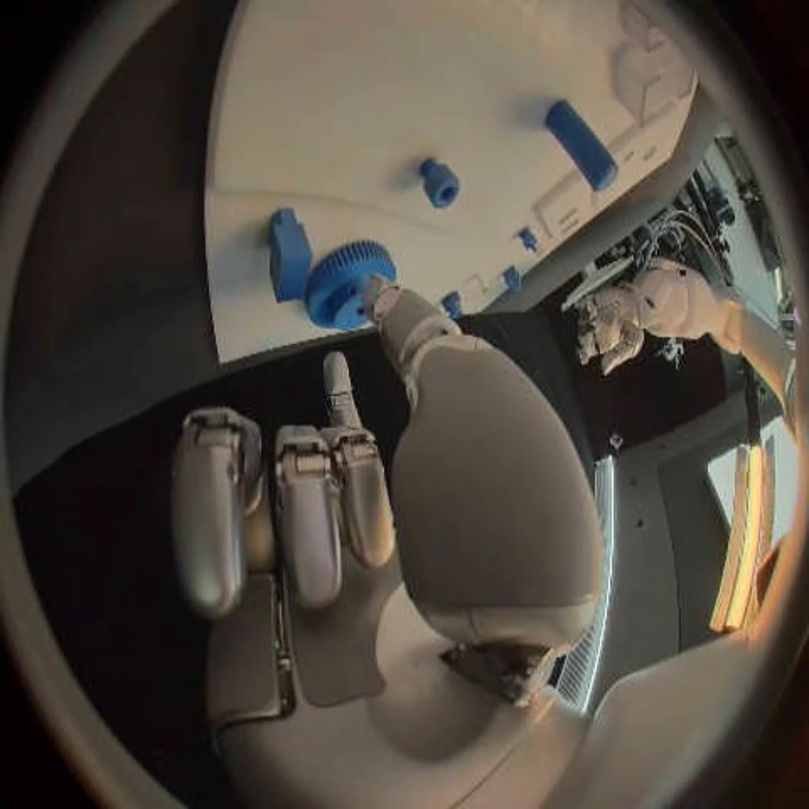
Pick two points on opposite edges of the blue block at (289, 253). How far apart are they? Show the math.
Actual size: about 3.2 cm
Opposite edges: (287, 208), (292, 300)
Size in the image = sqrt((292 - 287)^2 + (300 - 208)^2) = 92 px
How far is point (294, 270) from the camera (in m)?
0.07
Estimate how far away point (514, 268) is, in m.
0.26
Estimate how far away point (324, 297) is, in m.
0.12
